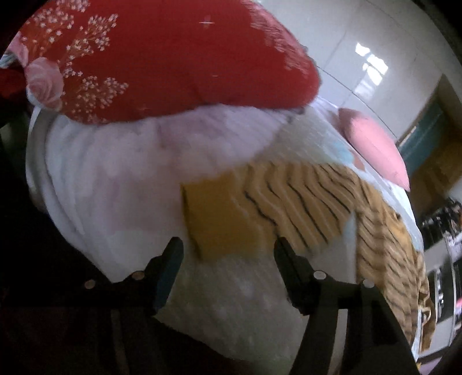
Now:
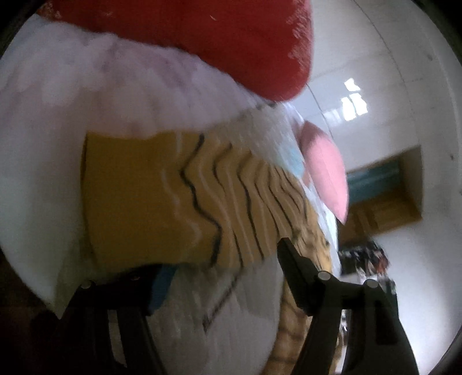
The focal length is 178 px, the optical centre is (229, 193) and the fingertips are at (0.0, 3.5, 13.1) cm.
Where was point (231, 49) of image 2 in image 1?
[242, 88]
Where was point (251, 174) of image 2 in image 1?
[299, 180]
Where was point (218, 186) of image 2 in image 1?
[275, 197]
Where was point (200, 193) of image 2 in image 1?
[261, 205]
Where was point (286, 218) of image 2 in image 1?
[341, 204]
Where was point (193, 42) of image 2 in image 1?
[212, 96]
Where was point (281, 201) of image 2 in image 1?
[334, 191]
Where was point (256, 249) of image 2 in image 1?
[319, 235]
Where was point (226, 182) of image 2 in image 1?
[280, 192]
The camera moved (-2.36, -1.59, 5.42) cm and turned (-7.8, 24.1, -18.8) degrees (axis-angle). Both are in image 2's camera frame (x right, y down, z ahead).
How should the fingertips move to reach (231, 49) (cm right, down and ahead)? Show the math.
Match in image 1: (242, 88)
Lens distortion: too large to triangulate
Depth by eye: about 20.4 cm
Right of the camera: about 0.4 cm
Down from the camera: about -21.9 cm
Offset = (right, down, depth) - fingertips = (0.4, -21.9, 20.4) - (0.0, 3.5, 13.1) = (0.4, -25.4, 7.3) cm
Between the fingers? no
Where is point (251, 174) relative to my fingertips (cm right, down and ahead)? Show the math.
Match in image 1: (299, 180)
Lens distortion: too large to triangulate
Depth by eye: about 20.7 cm
Right of the camera = (x - centre x) * depth / focal length = (251 - 229) * 20.7 / 178 = 2.6 cm
Down from the camera = (y - centre y) * depth / focal length = (174 - 193) * 20.7 / 178 = -2.2 cm
Offset = (right, down, depth) - fingertips = (2.6, -2.2, 20.7) - (0.0, 3.5, 13.1) = (2.6, -5.7, 7.6) cm
Between the fingers? no
